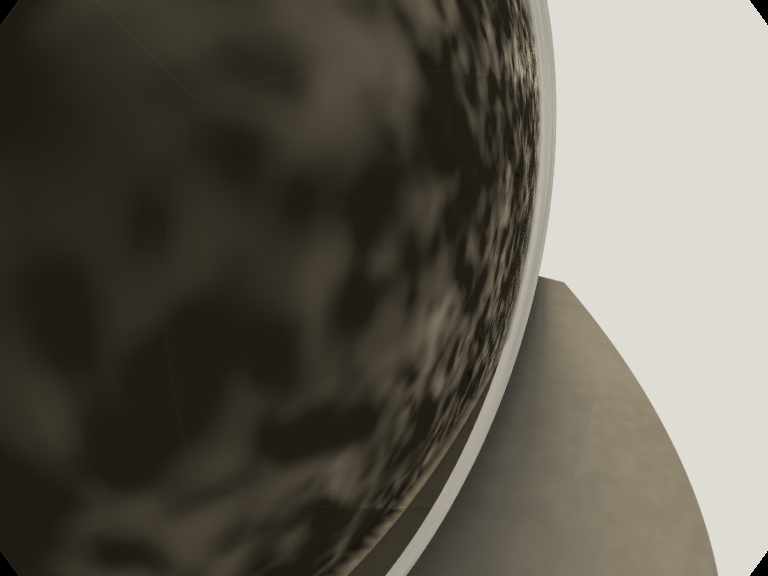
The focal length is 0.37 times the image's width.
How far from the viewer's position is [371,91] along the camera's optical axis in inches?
2.71

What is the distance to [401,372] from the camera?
13.6cm

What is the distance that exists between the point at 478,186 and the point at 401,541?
12.19 inches

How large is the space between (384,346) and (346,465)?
61 millimetres

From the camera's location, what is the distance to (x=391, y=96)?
77 millimetres

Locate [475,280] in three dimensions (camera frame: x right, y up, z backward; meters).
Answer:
(0.077, 0.006, -0.226)

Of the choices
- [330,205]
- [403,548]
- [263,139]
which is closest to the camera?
[263,139]

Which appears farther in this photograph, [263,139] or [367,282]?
[367,282]

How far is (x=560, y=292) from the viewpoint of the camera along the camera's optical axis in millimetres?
2189

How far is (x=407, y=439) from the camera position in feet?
0.594

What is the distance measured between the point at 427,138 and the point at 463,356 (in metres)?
0.215

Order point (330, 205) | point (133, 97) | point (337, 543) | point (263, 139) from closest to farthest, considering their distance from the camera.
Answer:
point (133, 97) < point (263, 139) < point (330, 205) < point (337, 543)

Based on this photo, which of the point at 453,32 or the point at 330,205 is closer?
the point at 330,205

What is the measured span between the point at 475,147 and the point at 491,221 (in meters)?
0.091

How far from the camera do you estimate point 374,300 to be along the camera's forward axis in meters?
0.098

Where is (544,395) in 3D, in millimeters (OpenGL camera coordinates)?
(327, -219, -478)

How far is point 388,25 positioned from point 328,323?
100mm

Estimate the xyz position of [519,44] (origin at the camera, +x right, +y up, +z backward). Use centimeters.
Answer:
(19.6, 35.3, -26.3)

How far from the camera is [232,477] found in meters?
0.057

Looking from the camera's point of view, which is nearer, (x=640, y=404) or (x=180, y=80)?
(x=180, y=80)

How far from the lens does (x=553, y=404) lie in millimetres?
445

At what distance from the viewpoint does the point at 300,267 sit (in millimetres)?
66

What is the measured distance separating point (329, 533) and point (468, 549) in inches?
6.47
